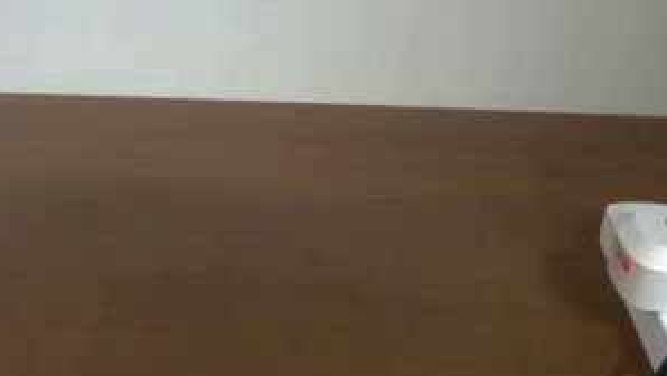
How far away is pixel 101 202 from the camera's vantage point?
477mm

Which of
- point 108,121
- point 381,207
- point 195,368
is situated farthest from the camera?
point 108,121

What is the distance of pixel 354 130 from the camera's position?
23.18 inches

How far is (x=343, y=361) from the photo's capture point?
355 mm

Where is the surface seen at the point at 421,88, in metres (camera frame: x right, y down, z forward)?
(0.073, -0.084, 0.623)

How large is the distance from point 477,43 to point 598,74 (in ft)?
0.34

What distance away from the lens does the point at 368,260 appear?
43.1 cm

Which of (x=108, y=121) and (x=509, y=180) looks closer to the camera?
(x=509, y=180)

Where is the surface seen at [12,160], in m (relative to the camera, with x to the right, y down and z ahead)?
(-0.241, -0.021, 0.525)

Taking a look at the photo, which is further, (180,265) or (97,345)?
(180,265)

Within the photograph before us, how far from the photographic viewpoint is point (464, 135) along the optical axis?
1.921ft

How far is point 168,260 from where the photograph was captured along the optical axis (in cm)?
42.3

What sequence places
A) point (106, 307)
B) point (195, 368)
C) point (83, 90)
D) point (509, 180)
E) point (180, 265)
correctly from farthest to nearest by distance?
point (83, 90), point (509, 180), point (180, 265), point (106, 307), point (195, 368)

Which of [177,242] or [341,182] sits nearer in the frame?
[177,242]

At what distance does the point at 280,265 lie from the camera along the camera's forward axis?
0.42m

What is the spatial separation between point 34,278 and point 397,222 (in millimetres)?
222

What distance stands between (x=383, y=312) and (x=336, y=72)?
28.3cm

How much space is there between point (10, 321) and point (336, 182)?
0.774ft

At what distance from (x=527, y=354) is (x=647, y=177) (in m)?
0.23

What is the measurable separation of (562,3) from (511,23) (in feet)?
0.13

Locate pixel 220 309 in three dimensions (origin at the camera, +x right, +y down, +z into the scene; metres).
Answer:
(-0.061, 0.065, 0.385)

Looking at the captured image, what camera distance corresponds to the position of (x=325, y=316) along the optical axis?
0.38m

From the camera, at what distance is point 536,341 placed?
1.225 feet
